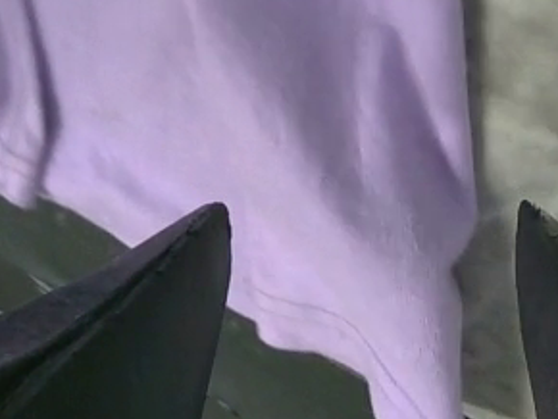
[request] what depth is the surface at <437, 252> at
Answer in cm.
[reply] 18.1 cm or so.
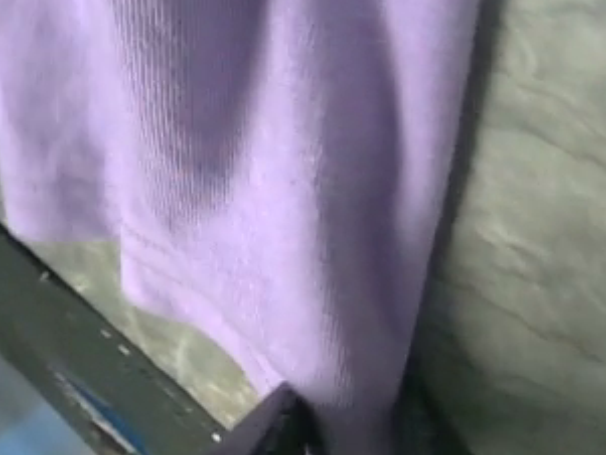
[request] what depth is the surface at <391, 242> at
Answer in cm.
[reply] 12.0 cm or so.
